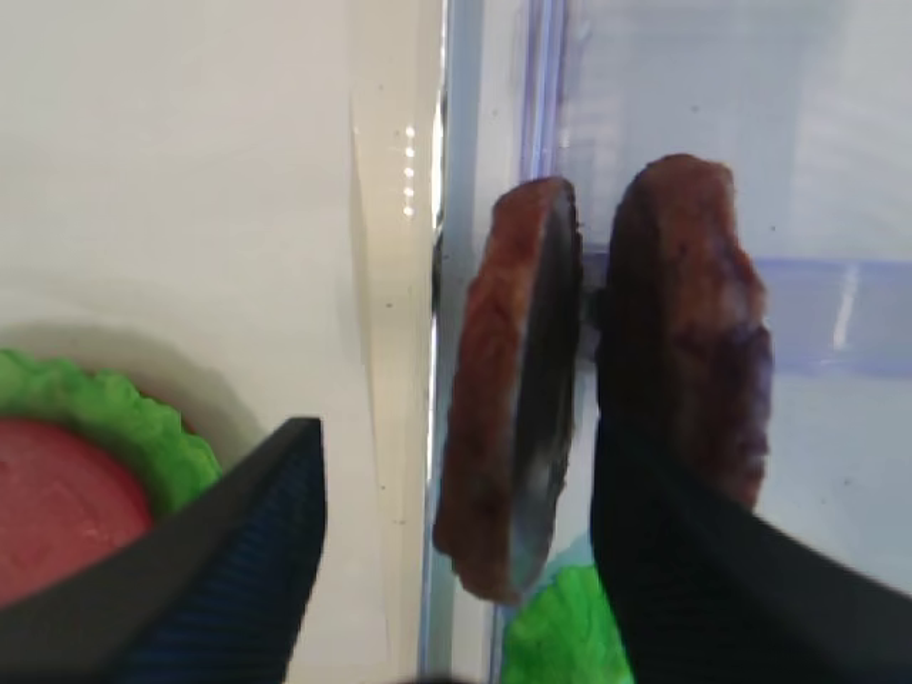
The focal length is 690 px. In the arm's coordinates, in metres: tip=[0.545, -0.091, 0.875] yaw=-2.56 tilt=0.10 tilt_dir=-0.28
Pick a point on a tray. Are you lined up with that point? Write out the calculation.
Tray: pixel (838, 321)
Where the gripper would land: (457, 462)
Offset right in the image ≈ 0.107 m
Offset up in the image ≈ 0.000 m
Image right, in the arm's axes = (cos(yaw), sin(yaw)) = (cos(-2.56), sin(-2.56)) = (-0.836, -0.549)
Image up, in the arm's axes = (-sin(yaw), cos(yaw)) = (0.549, -0.836)
Move = offset right × image right + offset up × image up = 0.107 × (-0.836, -0.549) + 0.000 × (0.549, -0.836) = (-0.089, -0.059) m
Goal = tip + move = (0.545, -0.091) + (-0.089, -0.059) = (0.456, -0.150) m
Length of the move = √((-0.089)² + (-0.059)²) = 0.107 m
Lined up (within 0.02 m)? 0.107 ≥ 0.02, so no
